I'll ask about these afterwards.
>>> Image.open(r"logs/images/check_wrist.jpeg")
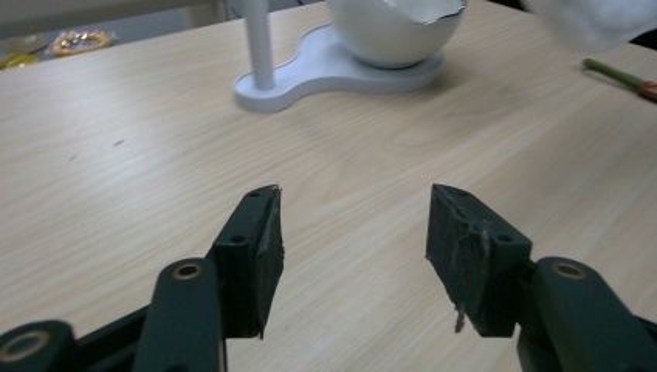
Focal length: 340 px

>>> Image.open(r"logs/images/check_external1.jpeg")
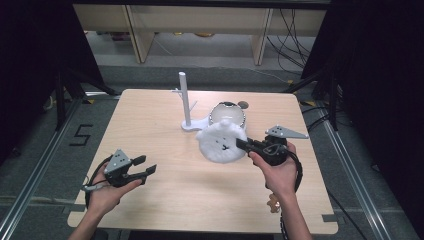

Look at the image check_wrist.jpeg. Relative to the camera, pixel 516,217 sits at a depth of 23.0 centimetres.
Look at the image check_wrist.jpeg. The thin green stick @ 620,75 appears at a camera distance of 37.2 centimetres.
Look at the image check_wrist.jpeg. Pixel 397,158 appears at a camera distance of 27.0 centimetres.
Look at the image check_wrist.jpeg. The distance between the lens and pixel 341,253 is 20.5 centimetres.
